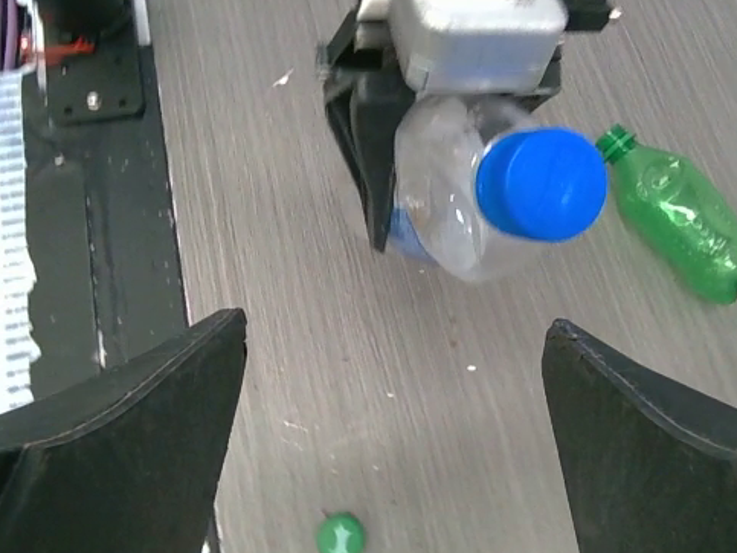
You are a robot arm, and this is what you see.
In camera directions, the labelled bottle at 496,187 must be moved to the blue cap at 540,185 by 11 millimetres to the right, 0 millimetres up and 4 millimetres back.
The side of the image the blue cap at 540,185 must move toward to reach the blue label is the left.
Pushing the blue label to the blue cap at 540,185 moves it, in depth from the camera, closer
